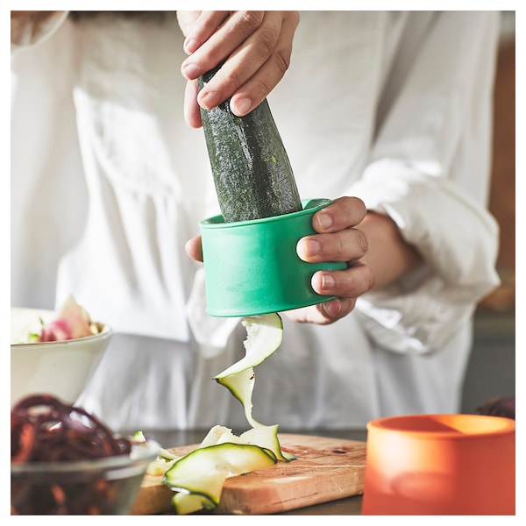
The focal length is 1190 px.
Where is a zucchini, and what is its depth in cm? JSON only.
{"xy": [247, 162], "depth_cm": 60.0}
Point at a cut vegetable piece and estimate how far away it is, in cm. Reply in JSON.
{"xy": [212, 472], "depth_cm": 57.9}
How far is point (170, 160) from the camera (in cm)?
89.2
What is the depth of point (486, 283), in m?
0.89
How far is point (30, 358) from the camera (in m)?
0.64
